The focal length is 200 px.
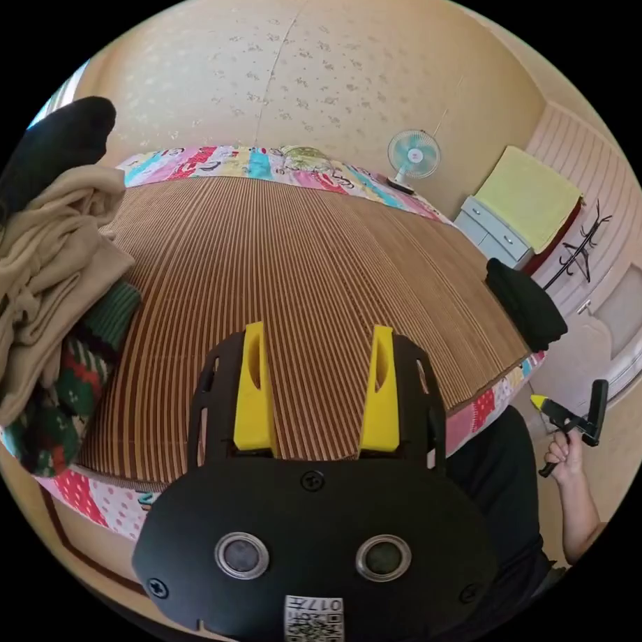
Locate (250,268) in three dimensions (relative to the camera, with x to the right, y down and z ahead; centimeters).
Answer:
(-12.3, -9.3, 32.5)

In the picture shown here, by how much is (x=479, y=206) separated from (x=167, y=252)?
2.49 m

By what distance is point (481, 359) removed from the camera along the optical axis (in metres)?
0.35

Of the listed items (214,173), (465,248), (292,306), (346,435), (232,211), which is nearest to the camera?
(346,435)

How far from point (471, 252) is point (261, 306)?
1101 millimetres

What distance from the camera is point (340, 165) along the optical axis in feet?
3.85

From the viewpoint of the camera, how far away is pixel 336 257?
16.45 inches

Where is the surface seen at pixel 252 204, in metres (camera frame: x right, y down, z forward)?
(-0.195, -0.334, 0.484)

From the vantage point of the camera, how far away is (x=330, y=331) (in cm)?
28.8

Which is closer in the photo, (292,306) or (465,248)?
(292,306)

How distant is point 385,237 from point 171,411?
0.65 m

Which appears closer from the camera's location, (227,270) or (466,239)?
(227,270)

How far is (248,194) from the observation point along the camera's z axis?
52.4 cm

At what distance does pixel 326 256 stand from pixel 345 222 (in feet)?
0.74

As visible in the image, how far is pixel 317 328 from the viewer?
0.28 meters

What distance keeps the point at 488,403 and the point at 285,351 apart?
0.42 meters

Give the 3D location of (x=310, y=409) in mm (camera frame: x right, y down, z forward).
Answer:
(-13, 101, 210)

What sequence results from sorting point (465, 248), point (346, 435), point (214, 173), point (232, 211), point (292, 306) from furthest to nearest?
point (465, 248) → point (214, 173) → point (232, 211) → point (292, 306) → point (346, 435)

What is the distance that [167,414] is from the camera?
6.19 inches

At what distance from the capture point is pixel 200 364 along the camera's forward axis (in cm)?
20.4

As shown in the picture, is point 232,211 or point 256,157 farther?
point 256,157

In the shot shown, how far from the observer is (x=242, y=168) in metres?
0.70

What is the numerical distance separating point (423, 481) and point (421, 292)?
1.483 ft
